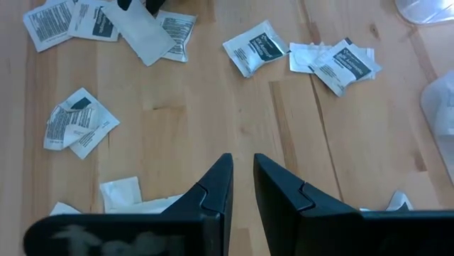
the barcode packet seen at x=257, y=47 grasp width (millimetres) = 56
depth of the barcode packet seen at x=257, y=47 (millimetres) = 246
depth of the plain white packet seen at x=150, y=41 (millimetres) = 249
